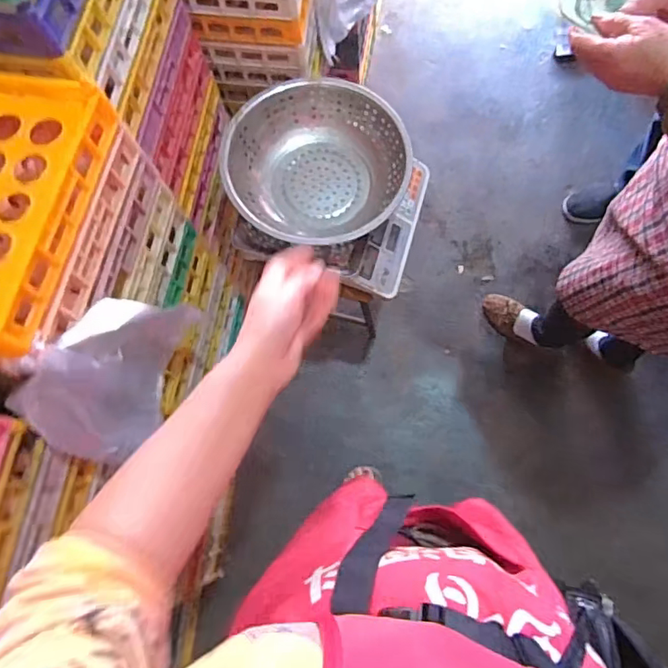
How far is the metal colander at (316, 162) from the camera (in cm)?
94.2
